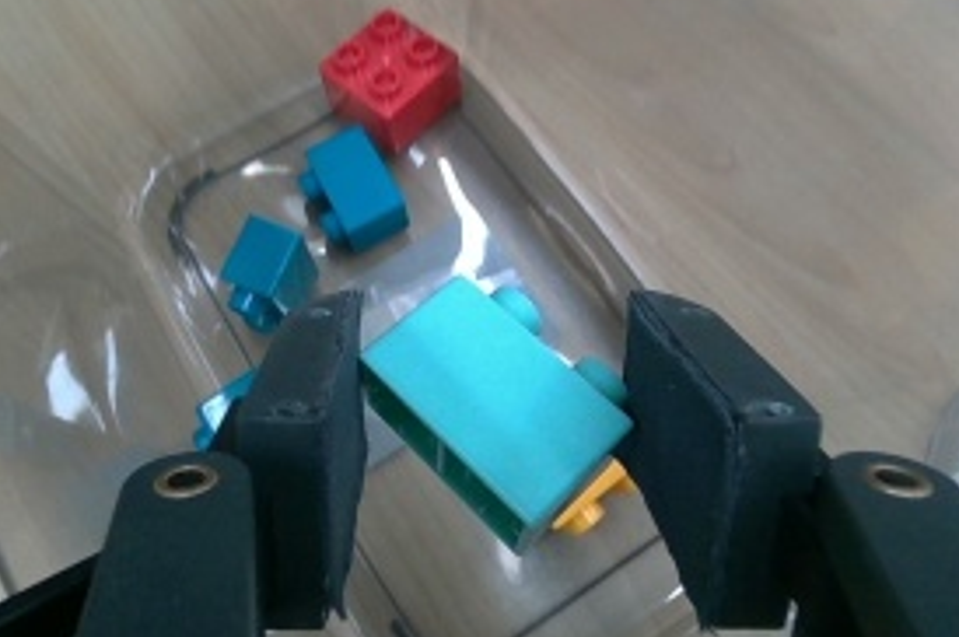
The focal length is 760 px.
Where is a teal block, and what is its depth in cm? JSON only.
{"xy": [512, 428], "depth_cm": 9.1}
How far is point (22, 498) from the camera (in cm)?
21.7
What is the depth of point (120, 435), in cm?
22.2
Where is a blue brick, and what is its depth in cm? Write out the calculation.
Location: (348, 183)
Edges: (325, 140), (377, 244)
Span in the image = sqrt((377 - 325)**2 + (244 - 140)**2) = 116 px
Real span ~ 3.4 cm
Depth = focal length * real span / span in the image = 760 * 3.4 / 116 = 22.3 cm
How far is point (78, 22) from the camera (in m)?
0.270
